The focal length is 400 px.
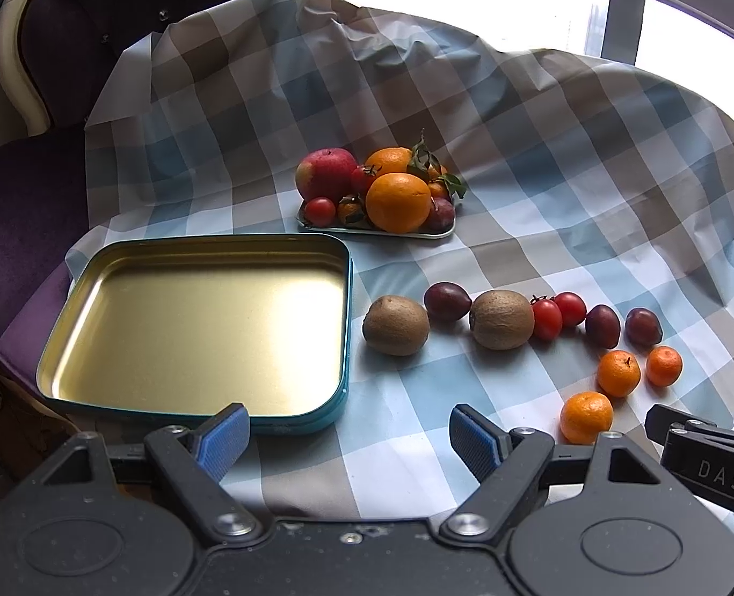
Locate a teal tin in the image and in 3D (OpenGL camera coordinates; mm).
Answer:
[194,330], at (-167, -30, -362)

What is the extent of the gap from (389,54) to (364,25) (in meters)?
0.075

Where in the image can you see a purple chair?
(0, 228)

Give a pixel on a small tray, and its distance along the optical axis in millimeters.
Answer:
(375, 231), 447 millimeters

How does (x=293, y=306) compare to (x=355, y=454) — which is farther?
(x=293, y=306)

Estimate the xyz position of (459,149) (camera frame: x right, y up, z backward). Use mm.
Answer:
(129, 204, -517)

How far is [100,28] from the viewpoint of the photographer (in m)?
0.404

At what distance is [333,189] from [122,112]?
33.3 centimetres

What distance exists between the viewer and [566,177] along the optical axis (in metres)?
0.482

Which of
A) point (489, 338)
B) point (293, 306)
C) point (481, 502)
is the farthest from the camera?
point (293, 306)

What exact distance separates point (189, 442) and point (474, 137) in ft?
1.709

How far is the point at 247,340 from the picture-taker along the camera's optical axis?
0.354 metres

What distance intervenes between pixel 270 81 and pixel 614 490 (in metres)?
0.596

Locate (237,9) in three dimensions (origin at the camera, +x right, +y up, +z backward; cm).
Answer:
(-17.6, 40.8, -43.5)

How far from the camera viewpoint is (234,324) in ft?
1.207

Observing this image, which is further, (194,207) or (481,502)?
(194,207)

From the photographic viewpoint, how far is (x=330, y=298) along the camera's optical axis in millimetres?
388

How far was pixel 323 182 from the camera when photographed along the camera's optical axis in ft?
1.458

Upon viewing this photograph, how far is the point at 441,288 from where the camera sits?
358mm

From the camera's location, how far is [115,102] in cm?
43.6
